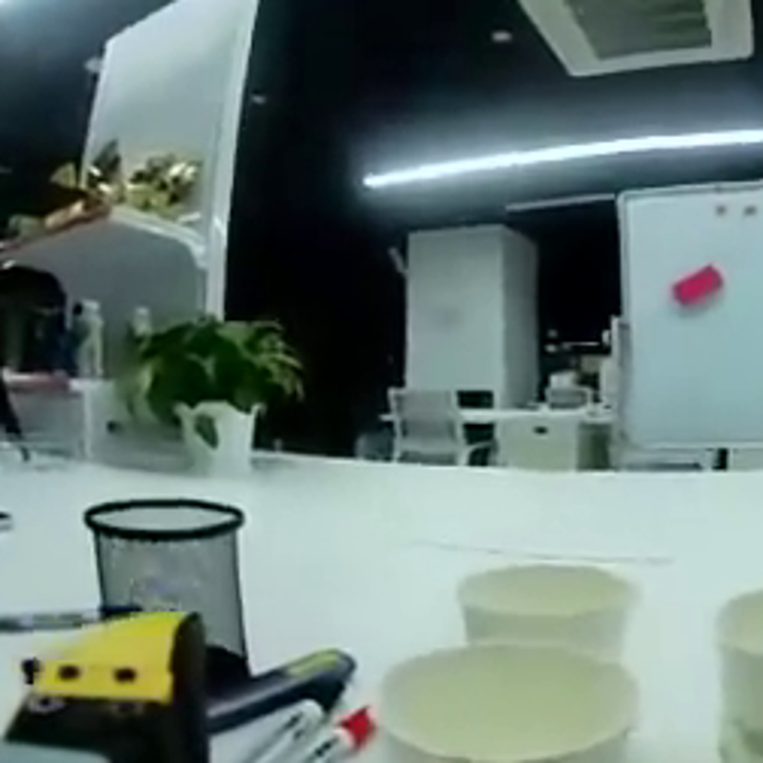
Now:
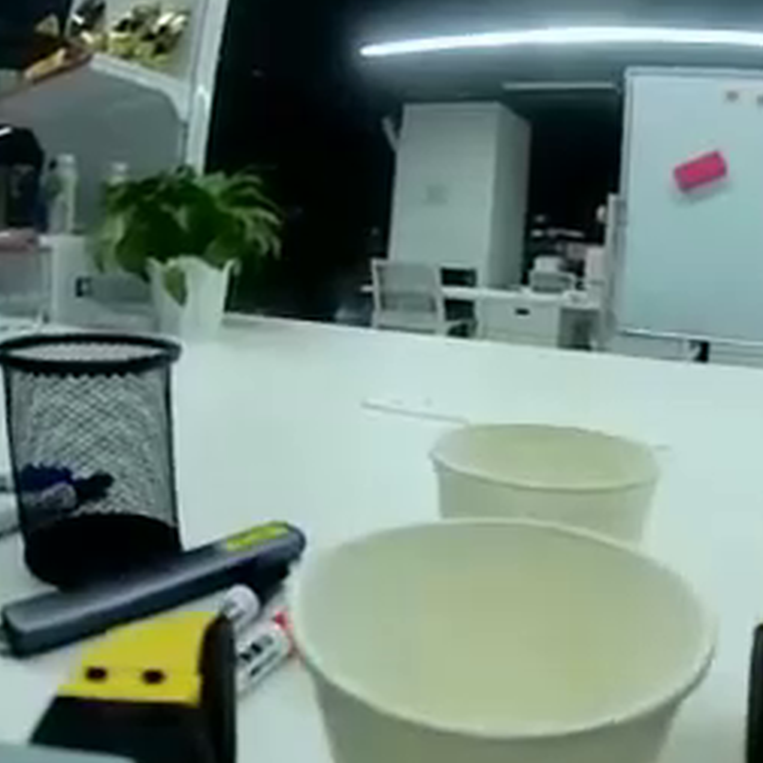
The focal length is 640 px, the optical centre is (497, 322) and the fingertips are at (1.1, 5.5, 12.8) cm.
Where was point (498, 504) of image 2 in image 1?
[515, 629]
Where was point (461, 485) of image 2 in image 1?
[483, 617]
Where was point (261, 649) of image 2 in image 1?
[330, 746]
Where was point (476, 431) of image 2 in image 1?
[494, 572]
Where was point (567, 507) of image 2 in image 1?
[575, 629]
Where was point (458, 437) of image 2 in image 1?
[478, 579]
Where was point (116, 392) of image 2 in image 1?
[193, 553]
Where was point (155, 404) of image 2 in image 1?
[225, 562]
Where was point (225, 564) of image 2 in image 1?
[291, 685]
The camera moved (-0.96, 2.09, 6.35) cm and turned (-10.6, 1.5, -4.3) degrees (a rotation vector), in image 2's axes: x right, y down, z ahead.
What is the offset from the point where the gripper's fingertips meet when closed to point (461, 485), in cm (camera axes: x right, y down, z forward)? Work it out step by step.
Same point in image 1: (483, 617)
Lens distortion: too large to triangulate
Estimated depth ≈ 17.8 cm
Right of the camera ≈ -1.0 cm
Down from the camera ≈ 4.7 cm
Offset = (right, down, depth) - fingertips = (-1.0, 4.7, 17.8) - (1.1, 5.5, 12.8) = (-2.1, -0.8, 5.0) cm
Is that point where the fingertips would close? no
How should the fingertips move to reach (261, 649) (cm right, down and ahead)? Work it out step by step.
Same point in image 1: (330, 746)
Lens distortion: too large to triangulate
Estimated depth ≈ 18.5 cm
Right of the camera ≈ -8.0 cm
Down from the camera ≈ 11.1 cm
Offset = (right, down, depth) - fingertips = (-8.0, 11.1, 18.5) - (1.1, 5.5, 12.8) = (-9.1, 5.6, 5.7) cm
Is that point where the fingertips would close? no
